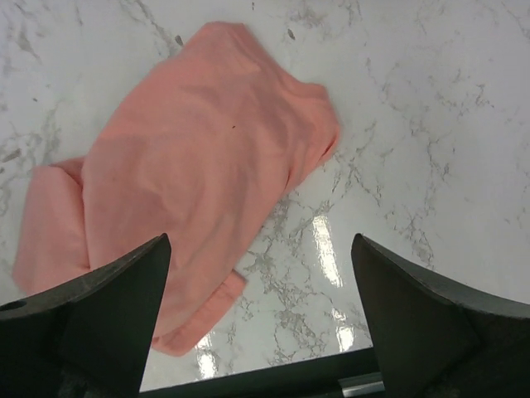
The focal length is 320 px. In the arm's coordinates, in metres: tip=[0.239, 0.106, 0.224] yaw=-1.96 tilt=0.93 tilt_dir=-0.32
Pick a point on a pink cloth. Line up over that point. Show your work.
Pink cloth: at (219, 132)
Going straight down, the gripper lands at: (279, 230)
Offset right in the image ≈ -0.057 m
Offset up in the image ≈ 0.099 m
Image right, in the arm's axes = (cos(yaw), sin(yaw)) = (cos(-1.96), sin(-1.96)) = (-0.379, -0.925)
Image up, in the arm's axes = (-sin(yaw), cos(yaw)) = (0.925, -0.379)
Move = offset right · image right + offset up · image up = -0.057 · (-0.379, -0.925) + 0.099 · (0.925, -0.379) = (0.113, 0.015) m
Target = tip + move = (0.239, 0.106) + (0.113, 0.015) = (0.352, 0.121) m
Distance to move = √(0.113² + 0.015²) = 0.114 m
Already lined up (within 0.02 m)? 0.114 ≥ 0.02, so no
